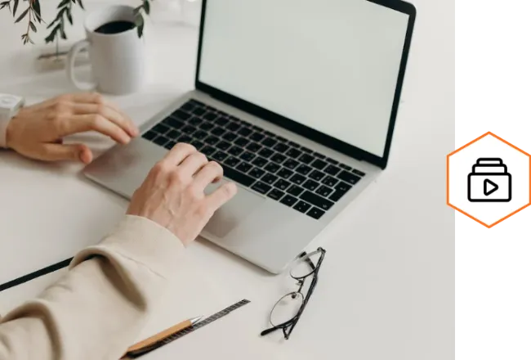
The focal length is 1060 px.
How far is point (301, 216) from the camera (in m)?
1.252
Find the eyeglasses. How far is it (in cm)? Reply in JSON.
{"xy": [296, 298], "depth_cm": 117.9}
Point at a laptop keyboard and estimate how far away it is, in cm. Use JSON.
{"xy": [258, 157], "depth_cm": 132.9}
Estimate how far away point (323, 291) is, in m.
1.187
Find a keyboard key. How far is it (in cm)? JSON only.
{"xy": [316, 200], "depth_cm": 127.0}
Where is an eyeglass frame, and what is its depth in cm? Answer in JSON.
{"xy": [305, 299], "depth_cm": 117.0}
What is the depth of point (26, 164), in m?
1.335
